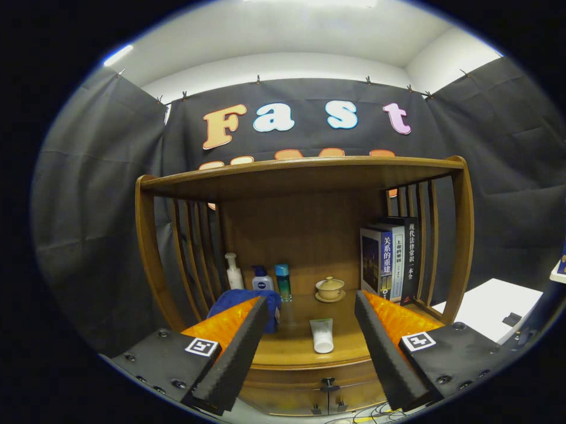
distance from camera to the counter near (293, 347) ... 29.6 centimetres
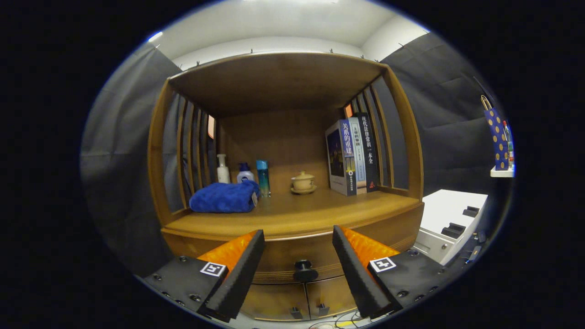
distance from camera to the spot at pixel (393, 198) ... 30.8 centimetres
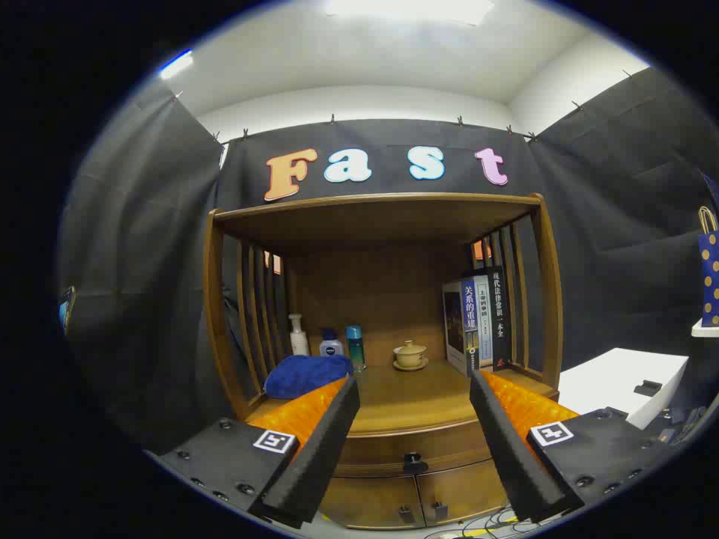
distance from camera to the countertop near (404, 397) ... 39.9 centimetres
